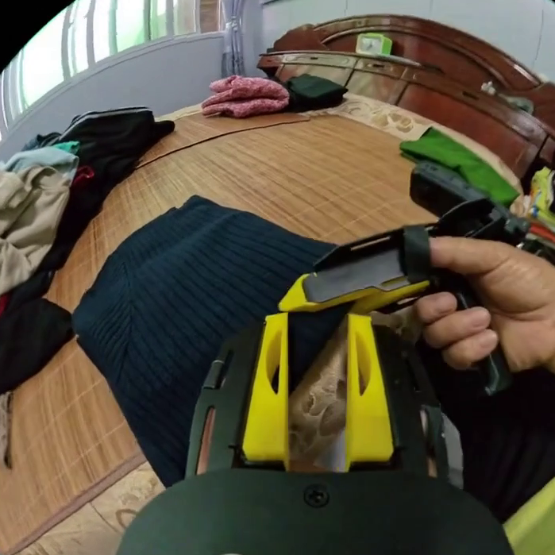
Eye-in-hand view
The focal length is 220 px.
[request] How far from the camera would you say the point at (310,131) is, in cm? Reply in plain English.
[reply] The z-distance from the camera to the point at (310,131) is 81.6 centimetres.
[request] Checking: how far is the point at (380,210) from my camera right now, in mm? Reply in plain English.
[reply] From the lens, the point at (380,210) is about 448 millimetres away.
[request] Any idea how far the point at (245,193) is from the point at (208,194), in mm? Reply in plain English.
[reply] The direct distance between the point at (245,193) and the point at (208,194) works out to 90 millimetres.
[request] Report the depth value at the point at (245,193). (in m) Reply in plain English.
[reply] The distance from the camera to the point at (245,193) is 0.506 metres.
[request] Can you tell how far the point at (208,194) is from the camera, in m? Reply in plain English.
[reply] The distance between the lens and the point at (208,194) is 0.515 metres.
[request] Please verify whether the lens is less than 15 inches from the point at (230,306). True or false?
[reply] true
